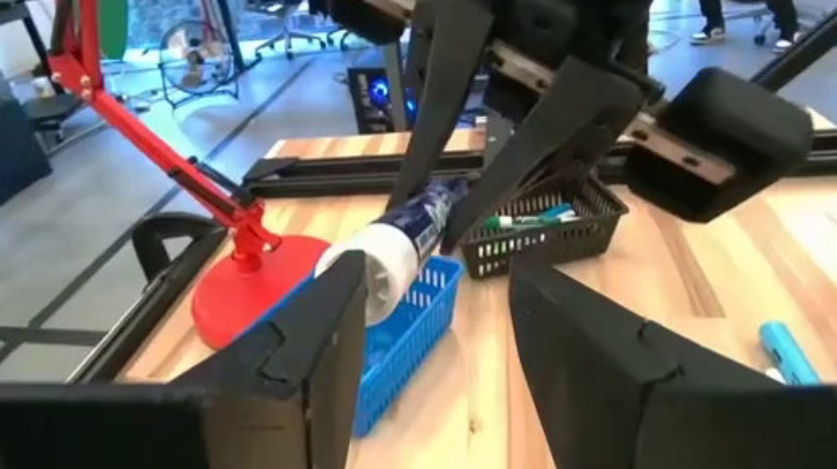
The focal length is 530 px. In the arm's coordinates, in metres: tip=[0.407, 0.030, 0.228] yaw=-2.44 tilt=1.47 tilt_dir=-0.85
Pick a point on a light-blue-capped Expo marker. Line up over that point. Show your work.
Light-blue-capped Expo marker: pixel (784, 351)
Spot straight below the gripper: below the picture
Offset right in the picture ~ 0.209 m
Offset up in the picture ~ 0.172 m
Picture right, in the arm's axes = (cos(yaw), sin(yaw)) = (cos(-2.44), sin(-2.44)) = (-0.764, -0.645)
Picture up, in the arm's axes = (-sin(yaw), cos(yaw)) = (0.645, -0.764)
Move = offset right * picture right + offset up * picture up = 0.209 * (-0.764, -0.645) + 0.172 * (0.645, -0.764) = (-0.049, -0.266) m
Goal = tip + move = (0.407, 0.030) + (-0.049, -0.266) = (0.358, -0.236) m
Length of the move = sqrt((-0.049)**2 + (-0.266)**2) = 0.270 m
Lined up already (within 0.02 m)? 0.270 >= 0.02, so no
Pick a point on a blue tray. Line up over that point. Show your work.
Blue tray: pixel (413, 335)
Spot straight below the gripper: below the picture
Offset right in the picture ~ -0.031 m
Offset up in the picture ~ 0.199 m
Picture right, in the arm's axes = (cos(yaw), sin(yaw)) = (cos(-2.44), sin(-2.44)) = (-0.764, -0.645)
Picture up, in the arm's axes = (-sin(yaw), cos(yaw)) = (0.645, -0.764)
Move = offset right * picture right + offset up * picture up = -0.031 * (-0.764, -0.645) + 0.199 * (0.645, -0.764) = (0.152, -0.132) m
Goal = tip + move = (0.407, 0.030) + (0.152, -0.132) = (0.559, -0.102) m
Length of the move = sqrt(0.152**2 + (-0.132)**2) = 0.201 m
Lined up already (within 0.02 m)? 0.201 >= 0.02, so no
